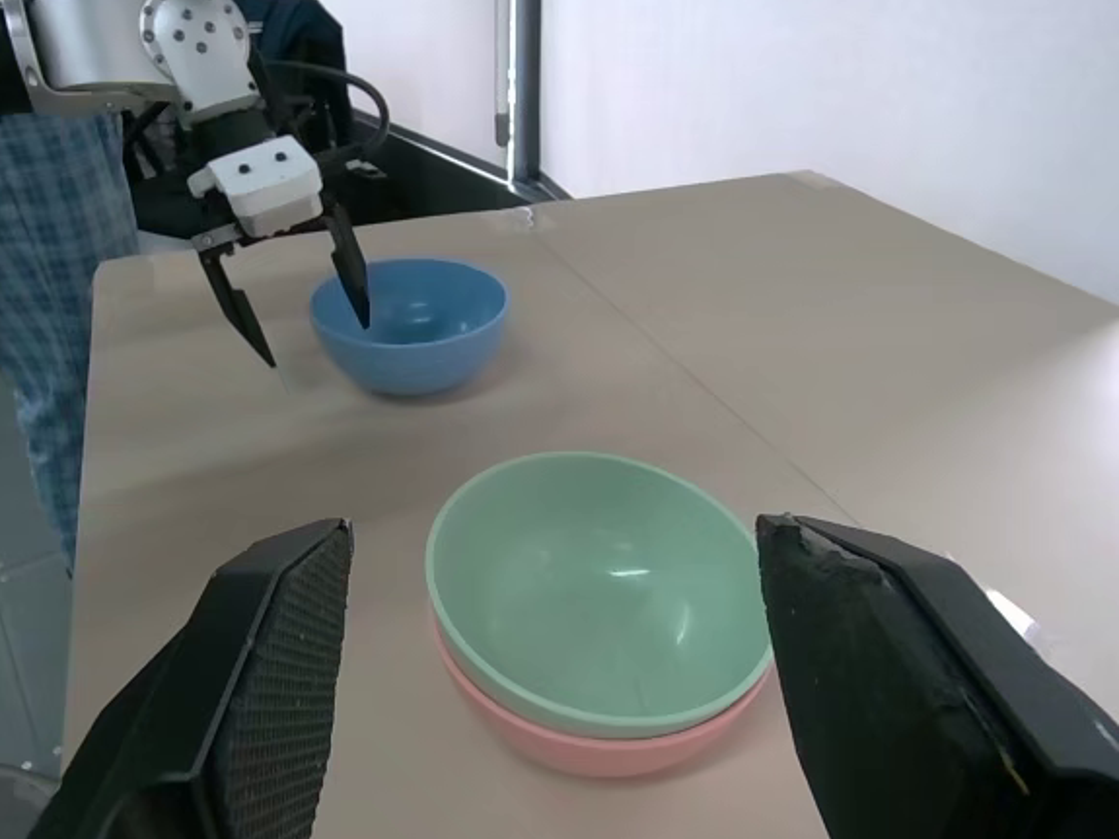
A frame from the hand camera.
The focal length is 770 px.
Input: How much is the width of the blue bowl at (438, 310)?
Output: It measures about 11.5 cm.
